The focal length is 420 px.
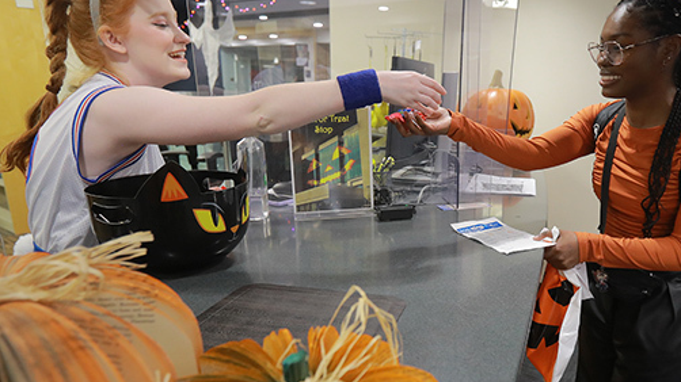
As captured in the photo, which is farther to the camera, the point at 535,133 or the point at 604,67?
the point at 535,133

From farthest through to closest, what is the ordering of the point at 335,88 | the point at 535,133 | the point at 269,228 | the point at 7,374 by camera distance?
1. the point at 535,133
2. the point at 269,228
3. the point at 335,88
4. the point at 7,374

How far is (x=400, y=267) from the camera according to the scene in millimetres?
1046

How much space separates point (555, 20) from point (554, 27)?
0.15ft

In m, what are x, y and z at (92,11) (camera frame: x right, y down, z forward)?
(-0.47, -0.35, 0.80)

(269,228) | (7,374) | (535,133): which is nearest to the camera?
(7,374)

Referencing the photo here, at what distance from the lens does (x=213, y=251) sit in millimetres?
915

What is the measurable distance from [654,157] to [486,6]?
3.30 ft

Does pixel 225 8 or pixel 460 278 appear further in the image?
pixel 225 8

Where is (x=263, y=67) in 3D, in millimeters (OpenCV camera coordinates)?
(-268, -441, 1466)

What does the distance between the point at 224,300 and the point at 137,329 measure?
1.84 ft

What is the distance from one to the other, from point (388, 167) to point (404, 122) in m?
0.36

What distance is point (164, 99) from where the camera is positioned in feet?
2.28

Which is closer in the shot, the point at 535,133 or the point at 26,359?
the point at 26,359

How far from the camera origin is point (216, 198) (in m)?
0.84

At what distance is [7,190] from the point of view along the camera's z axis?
390 centimetres

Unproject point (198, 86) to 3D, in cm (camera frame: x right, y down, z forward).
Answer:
(-49, -37, 147)

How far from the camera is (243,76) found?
1.48m

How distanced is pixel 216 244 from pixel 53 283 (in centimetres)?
62

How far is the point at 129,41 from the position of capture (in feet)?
2.70

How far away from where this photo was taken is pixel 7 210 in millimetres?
4239

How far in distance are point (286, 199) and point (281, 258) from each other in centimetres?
53

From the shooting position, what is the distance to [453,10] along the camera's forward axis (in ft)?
4.99
